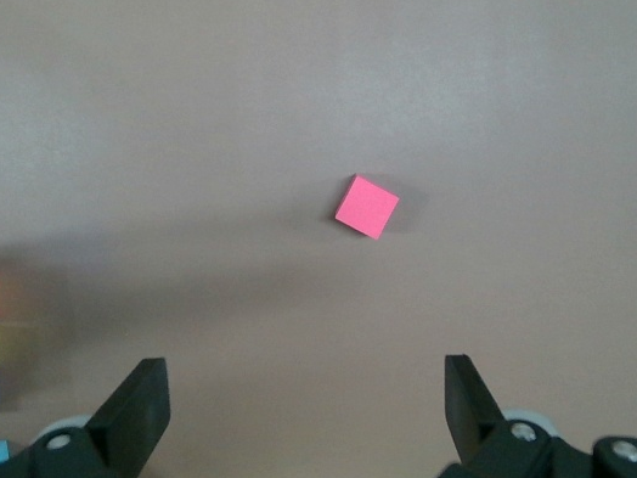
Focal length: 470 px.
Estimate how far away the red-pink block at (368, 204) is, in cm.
57.6
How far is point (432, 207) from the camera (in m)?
0.643
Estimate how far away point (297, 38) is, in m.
0.621
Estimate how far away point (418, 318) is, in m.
0.658
